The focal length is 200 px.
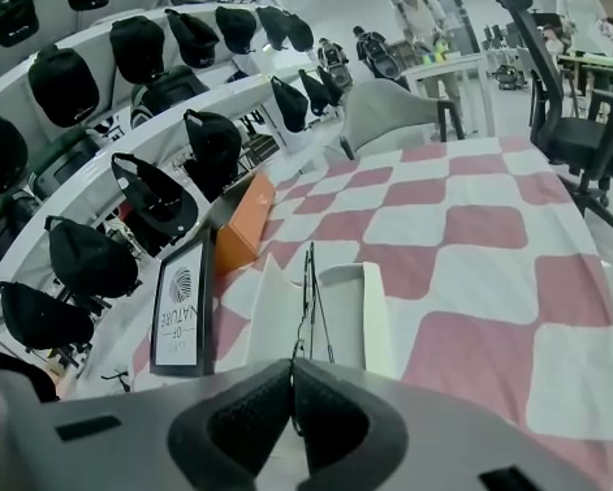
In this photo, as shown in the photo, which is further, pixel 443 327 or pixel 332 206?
pixel 332 206

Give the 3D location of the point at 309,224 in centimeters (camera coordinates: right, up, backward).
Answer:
(0.4, 3.3, -31.1)

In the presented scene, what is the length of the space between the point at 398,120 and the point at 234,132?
0.797 metres

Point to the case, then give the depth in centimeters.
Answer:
[355,313], 15.5 centimeters

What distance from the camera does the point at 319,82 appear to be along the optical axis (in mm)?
875

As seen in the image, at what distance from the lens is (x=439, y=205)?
205mm

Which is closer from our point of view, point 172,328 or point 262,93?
point 172,328

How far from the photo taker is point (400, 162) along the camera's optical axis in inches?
12.75

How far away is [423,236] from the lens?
0.610ft

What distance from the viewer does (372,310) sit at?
0.139 m

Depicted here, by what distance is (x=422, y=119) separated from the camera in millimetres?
778

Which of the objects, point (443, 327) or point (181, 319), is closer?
point (443, 327)

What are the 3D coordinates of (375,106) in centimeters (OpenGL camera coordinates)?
(34.0, 68.3, -83.7)

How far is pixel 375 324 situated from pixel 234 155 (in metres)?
0.575

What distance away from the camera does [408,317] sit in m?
0.137

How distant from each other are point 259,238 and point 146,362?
0.298 m

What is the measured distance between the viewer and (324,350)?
0.476ft

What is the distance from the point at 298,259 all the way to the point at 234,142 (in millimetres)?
444
